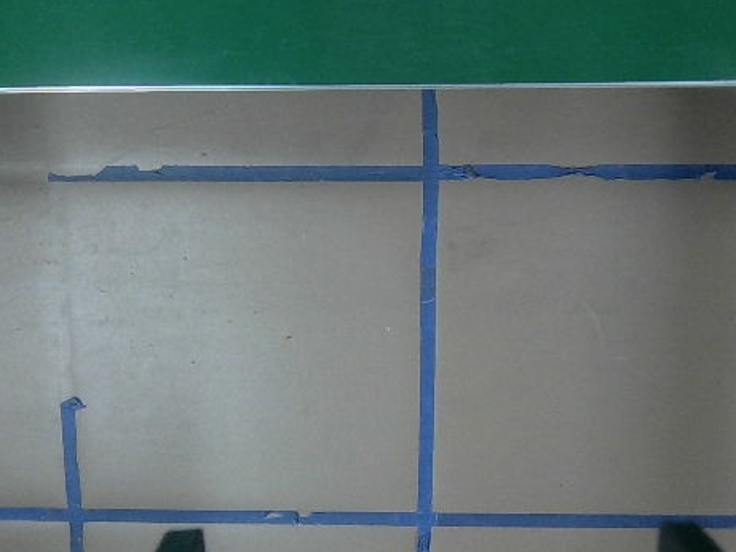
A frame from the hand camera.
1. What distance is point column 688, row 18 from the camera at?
Estimated at 15.3 inches.
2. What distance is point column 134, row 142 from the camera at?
Estimated at 19.0 inches.
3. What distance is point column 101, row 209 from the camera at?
Estimated at 19.3 inches.
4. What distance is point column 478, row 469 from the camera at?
Estimated at 20.1 inches.
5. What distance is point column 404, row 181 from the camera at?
Estimated at 18.9 inches.
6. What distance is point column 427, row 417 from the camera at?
Estimated at 19.9 inches.
